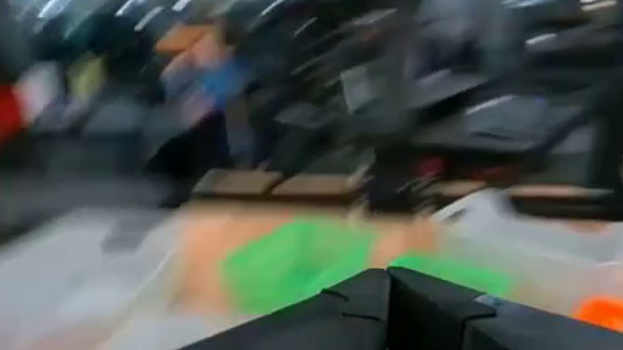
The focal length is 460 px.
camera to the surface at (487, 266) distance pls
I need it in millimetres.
I'd estimate 485 mm.
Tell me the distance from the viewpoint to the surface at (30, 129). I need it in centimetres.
It's about 267 cm away.
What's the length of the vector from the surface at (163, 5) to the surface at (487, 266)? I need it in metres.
About 2.32 m, straight-line.
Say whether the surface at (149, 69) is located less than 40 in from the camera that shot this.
no
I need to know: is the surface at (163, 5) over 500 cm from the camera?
no
